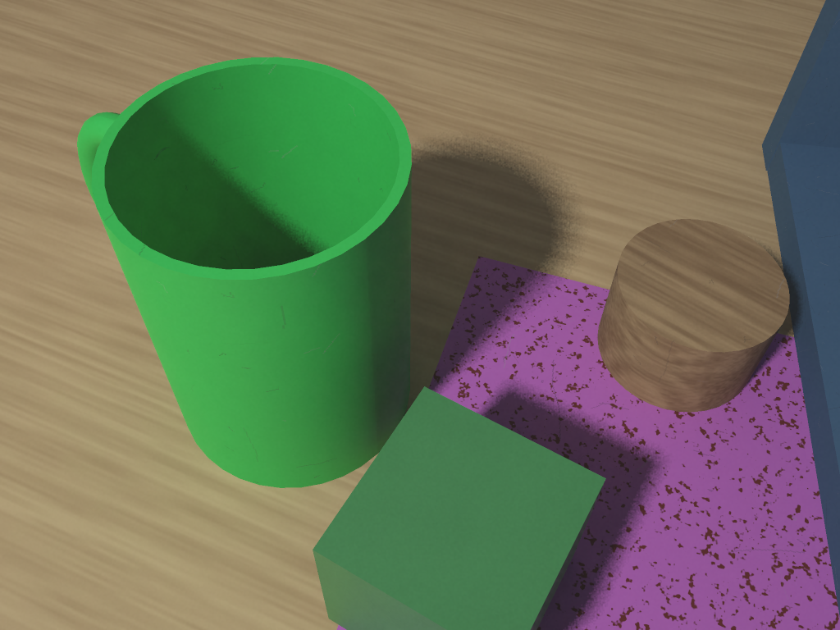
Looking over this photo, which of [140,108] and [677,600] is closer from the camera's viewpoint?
[140,108]

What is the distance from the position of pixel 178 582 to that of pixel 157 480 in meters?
0.035

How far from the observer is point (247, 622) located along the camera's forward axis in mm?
250

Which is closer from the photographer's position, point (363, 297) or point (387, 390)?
point (363, 297)

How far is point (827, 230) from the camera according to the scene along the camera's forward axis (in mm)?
322

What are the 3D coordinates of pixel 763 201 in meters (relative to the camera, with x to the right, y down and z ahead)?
(0.140, -0.046, 0.352)

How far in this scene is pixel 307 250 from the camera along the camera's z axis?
296 millimetres

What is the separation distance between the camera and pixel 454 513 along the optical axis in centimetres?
21.4

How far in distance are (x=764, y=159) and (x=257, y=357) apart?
251 mm

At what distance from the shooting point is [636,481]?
0.278 metres

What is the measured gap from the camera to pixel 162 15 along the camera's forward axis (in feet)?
1.381

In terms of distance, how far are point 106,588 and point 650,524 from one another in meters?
0.165

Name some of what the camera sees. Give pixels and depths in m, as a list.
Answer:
- cylinder [691,314]: 0.272 m
- block [454,527]: 0.212 m

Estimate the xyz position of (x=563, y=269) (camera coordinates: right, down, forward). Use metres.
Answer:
(0.055, -0.017, 0.330)

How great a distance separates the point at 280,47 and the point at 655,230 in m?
0.209

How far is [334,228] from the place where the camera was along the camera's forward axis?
283 millimetres

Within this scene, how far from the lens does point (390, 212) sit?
0.202 meters
